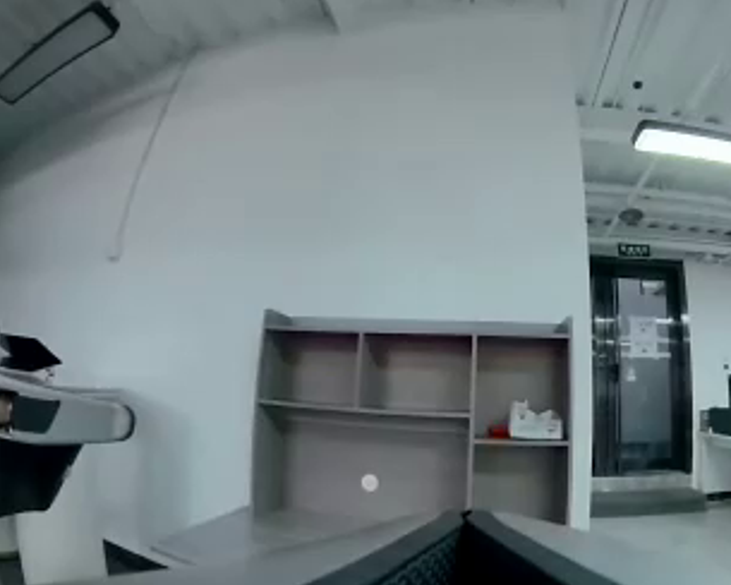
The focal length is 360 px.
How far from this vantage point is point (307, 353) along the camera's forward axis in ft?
3.818

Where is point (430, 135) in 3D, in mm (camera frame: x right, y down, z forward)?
(209, -565, 1252)

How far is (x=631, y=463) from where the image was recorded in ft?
8.768

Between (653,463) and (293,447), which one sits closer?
(293,447)

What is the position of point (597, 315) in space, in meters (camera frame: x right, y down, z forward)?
(2.363, 0.192, 3.196)

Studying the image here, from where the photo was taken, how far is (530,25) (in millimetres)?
1306

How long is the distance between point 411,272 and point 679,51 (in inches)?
74.15

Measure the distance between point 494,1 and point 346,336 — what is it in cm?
164.6

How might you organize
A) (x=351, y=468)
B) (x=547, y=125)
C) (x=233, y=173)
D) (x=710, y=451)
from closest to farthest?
(x=351, y=468)
(x=547, y=125)
(x=233, y=173)
(x=710, y=451)

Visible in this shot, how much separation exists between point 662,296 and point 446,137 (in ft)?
11.069

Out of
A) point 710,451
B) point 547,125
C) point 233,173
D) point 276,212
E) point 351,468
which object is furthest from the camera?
point 710,451

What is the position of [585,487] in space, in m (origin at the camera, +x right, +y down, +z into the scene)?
(0.578, 0.536, 0.768)

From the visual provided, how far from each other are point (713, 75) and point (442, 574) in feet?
7.258

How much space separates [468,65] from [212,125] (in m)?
1.140

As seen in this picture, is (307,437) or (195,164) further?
(195,164)

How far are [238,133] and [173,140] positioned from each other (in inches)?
16.05

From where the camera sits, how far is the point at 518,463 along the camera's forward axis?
2.819 ft

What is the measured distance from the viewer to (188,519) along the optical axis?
1148mm

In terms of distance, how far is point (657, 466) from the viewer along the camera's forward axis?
8.395 feet

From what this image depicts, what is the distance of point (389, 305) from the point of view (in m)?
1.112

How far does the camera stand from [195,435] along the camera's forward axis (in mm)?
1215

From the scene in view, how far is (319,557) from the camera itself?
0.071 meters

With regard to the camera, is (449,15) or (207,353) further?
(449,15)
